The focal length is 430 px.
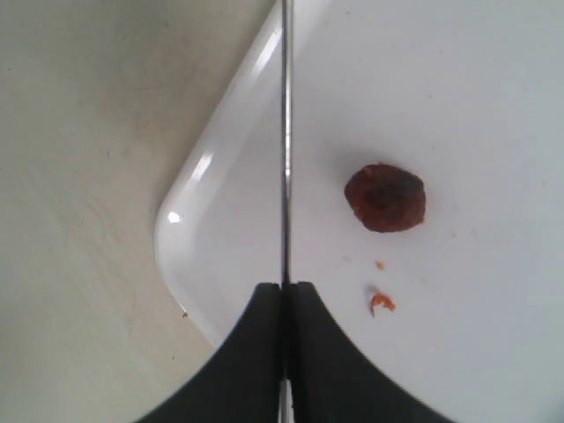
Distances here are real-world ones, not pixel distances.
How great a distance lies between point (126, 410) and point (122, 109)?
0.527 ft

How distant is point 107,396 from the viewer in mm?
237

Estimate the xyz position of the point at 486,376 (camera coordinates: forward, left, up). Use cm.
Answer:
(13.7, -6.4, -5.7)

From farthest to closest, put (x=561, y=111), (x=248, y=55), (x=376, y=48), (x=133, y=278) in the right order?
1. (x=133, y=278)
2. (x=248, y=55)
3. (x=376, y=48)
4. (x=561, y=111)

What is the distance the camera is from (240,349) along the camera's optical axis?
0.082m

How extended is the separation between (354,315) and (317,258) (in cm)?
2.5

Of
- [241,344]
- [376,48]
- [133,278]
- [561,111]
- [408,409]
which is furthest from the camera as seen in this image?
[133,278]

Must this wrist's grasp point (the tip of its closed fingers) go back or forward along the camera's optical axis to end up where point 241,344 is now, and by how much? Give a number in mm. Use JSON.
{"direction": "back", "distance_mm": 35}

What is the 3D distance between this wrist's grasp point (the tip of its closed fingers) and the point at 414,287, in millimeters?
54

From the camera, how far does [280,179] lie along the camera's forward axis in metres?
0.182

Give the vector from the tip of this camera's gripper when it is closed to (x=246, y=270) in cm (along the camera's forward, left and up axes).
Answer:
(6.9, 1.7, 0.1)

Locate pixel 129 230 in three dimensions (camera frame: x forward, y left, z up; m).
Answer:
(0.235, 0.081, -0.020)

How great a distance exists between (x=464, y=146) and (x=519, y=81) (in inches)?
0.99

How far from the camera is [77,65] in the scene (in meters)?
0.275

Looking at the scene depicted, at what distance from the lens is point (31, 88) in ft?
1.000

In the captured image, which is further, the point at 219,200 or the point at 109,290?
the point at 109,290

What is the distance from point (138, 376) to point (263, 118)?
0.146 m

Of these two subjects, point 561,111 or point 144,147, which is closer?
point 561,111

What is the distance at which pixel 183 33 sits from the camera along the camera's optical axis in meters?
0.224

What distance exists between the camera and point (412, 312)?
0.150 metres

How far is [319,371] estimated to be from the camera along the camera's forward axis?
0.075 metres

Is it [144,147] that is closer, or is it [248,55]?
[248,55]

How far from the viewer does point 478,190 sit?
142 millimetres

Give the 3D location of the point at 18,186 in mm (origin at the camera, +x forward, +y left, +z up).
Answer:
(305, 183, 5)

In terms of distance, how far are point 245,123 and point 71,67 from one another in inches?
6.03

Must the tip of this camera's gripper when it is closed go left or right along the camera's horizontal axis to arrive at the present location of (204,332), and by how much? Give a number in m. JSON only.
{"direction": "left", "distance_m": 0.036}

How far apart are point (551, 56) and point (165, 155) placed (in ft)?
0.557
